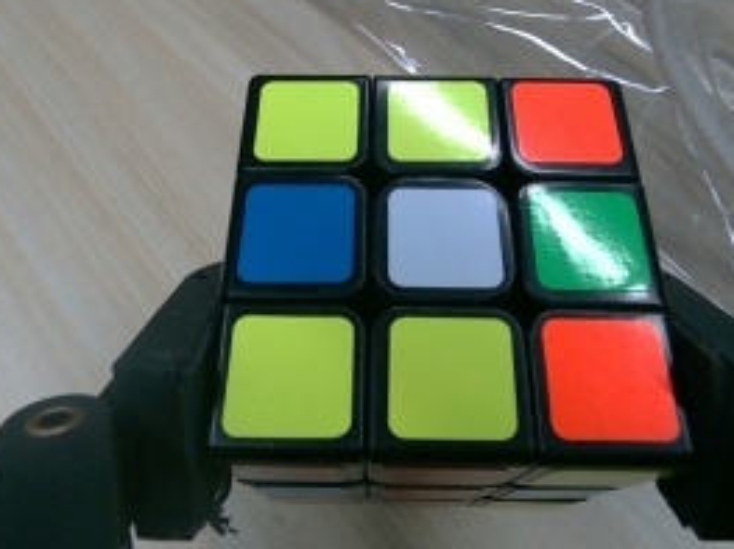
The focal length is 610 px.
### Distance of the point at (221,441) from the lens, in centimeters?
7 centimeters

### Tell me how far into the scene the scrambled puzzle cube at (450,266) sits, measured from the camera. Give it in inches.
3 inches

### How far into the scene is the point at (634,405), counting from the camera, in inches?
3 inches

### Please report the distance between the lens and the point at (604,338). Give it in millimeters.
70 millimeters

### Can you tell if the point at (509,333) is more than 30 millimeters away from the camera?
yes

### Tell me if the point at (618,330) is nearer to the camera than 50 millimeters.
no

